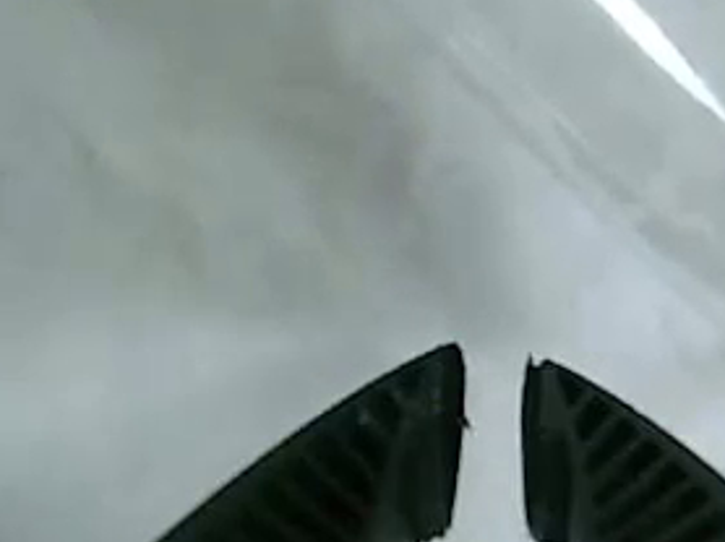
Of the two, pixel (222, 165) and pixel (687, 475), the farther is pixel (222, 165).
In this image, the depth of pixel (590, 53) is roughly 12.7 cm.
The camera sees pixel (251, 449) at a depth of 15.2 cm.
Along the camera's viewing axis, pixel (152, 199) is 14.4 cm out.
